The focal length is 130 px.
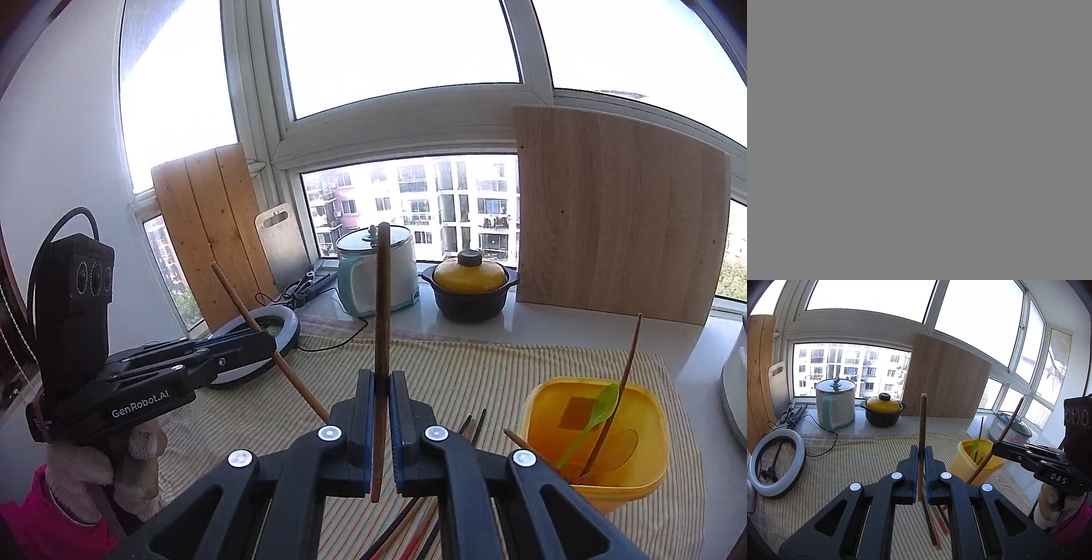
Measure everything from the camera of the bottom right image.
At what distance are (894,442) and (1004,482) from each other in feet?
1.513

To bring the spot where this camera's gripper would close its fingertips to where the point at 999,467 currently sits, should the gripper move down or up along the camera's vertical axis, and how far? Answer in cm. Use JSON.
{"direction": "down", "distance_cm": 9.5}

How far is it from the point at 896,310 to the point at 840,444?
0.597m

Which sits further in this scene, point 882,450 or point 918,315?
point 918,315

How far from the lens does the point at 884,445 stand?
0.442 meters

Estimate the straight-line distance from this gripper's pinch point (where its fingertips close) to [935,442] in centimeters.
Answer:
41.4

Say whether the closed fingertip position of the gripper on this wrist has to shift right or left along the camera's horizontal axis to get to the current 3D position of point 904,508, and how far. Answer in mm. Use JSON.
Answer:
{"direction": "left", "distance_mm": 37}

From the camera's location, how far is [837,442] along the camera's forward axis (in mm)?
378

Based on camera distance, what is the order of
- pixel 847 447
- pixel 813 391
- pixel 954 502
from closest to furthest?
pixel 954 502 < pixel 847 447 < pixel 813 391

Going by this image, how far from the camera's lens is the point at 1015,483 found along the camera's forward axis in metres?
0.395

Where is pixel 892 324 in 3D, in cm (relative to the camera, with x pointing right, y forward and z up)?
(-11.6, 46.3, 39.3)

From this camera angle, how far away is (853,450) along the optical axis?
375 mm

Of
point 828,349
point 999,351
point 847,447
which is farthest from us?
point 999,351

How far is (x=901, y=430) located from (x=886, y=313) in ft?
1.750

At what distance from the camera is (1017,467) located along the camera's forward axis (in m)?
0.504

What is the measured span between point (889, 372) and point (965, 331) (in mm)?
530

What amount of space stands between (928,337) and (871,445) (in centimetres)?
50.8

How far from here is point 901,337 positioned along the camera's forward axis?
508mm

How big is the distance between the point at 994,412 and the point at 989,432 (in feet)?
1.878

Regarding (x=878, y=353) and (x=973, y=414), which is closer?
(x=878, y=353)

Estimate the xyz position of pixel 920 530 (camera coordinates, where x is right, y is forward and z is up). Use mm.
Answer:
(0, 218, -259)

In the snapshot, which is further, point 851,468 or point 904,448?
point 904,448

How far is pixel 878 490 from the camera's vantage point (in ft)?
0.209

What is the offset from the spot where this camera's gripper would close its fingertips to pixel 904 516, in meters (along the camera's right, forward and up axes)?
(-0.037, 0.112, -0.200)

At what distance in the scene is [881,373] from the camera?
63.3 centimetres

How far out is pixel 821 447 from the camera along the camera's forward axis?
323 mm

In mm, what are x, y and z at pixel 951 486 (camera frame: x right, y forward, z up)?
(18, 68, -41)
